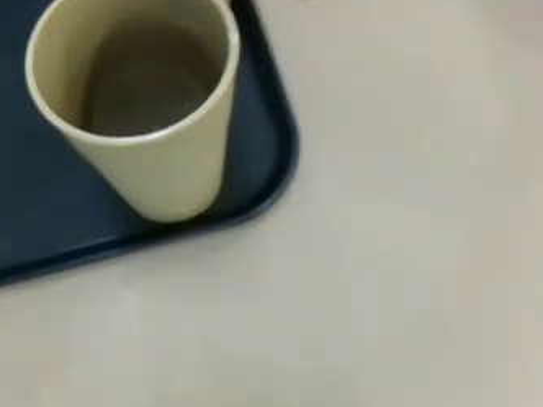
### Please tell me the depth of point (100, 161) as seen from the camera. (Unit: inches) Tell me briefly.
Point (100, 161) has a depth from the camera of 9.5 inches.

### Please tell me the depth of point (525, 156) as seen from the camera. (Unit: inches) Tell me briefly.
Point (525, 156) has a depth from the camera of 15.8 inches.

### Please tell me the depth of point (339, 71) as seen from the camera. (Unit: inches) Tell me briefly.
Point (339, 71) has a depth from the camera of 16.2 inches.

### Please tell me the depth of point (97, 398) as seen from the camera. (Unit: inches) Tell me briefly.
Point (97, 398) has a depth from the camera of 13.3 inches.

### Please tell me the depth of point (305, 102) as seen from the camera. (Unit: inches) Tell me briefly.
Point (305, 102) has a depth from the camera of 15.8 inches.

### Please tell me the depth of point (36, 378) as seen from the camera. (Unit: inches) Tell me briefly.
Point (36, 378) has a depth from the camera of 13.4 inches.

